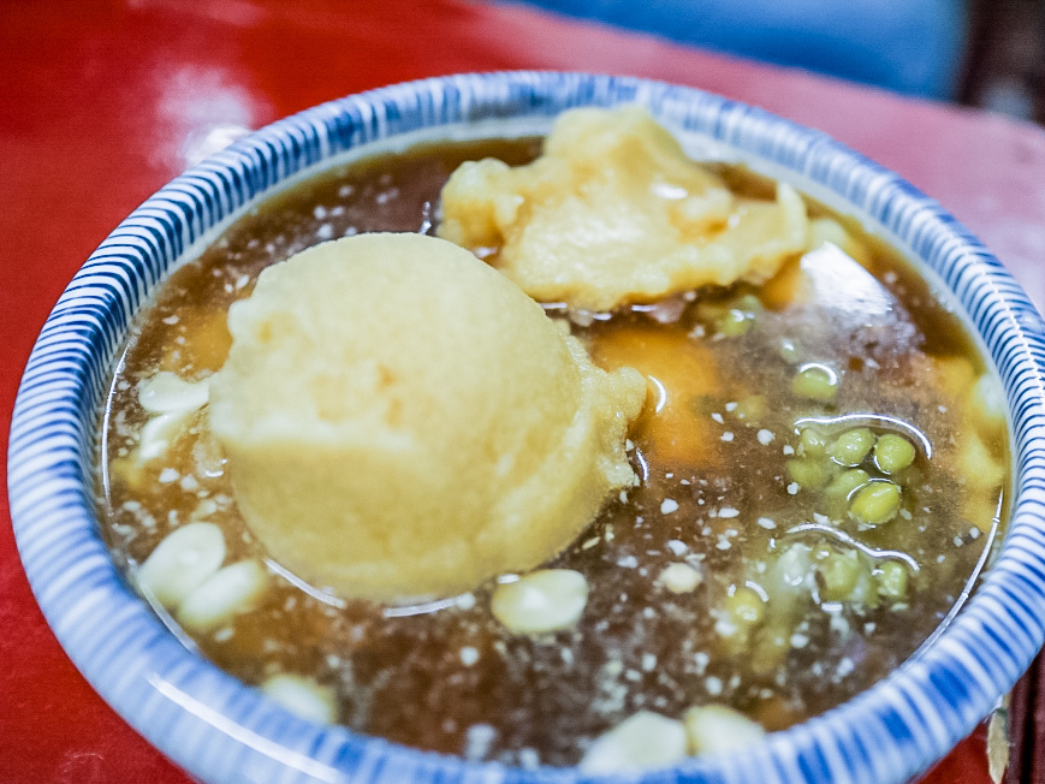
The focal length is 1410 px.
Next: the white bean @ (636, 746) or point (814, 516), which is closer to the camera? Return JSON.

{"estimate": "white bean @ (636, 746)"}

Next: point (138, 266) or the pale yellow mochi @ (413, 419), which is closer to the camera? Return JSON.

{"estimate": "pale yellow mochi @ (413, 419)"}

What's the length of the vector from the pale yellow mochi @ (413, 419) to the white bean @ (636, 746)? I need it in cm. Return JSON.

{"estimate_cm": 5.1}

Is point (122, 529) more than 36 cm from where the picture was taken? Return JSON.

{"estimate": false}

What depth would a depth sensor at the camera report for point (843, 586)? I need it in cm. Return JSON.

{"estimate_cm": 19.6}

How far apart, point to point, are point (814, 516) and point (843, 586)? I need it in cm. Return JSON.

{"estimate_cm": 1.5}

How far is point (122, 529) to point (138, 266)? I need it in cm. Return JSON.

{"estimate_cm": 4.5}

